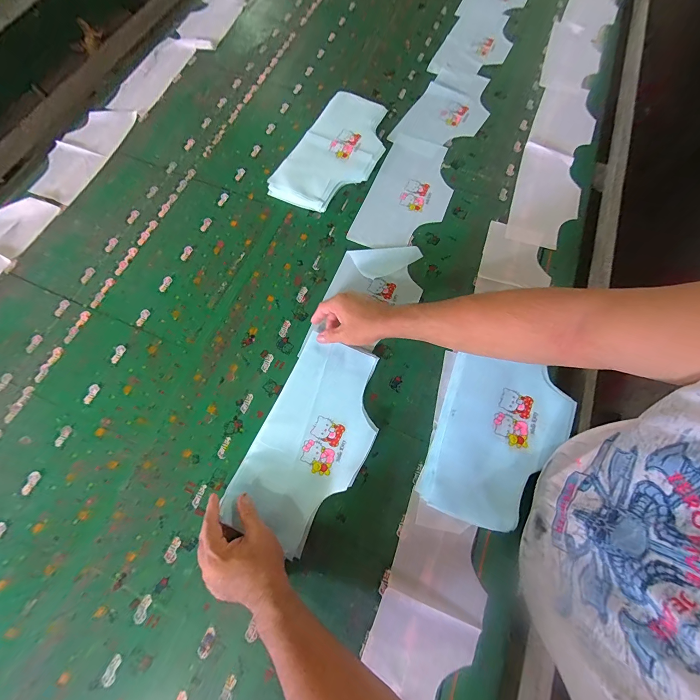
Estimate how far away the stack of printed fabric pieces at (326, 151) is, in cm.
70.6
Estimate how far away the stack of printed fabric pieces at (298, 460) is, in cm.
50.1
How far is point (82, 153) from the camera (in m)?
0.712
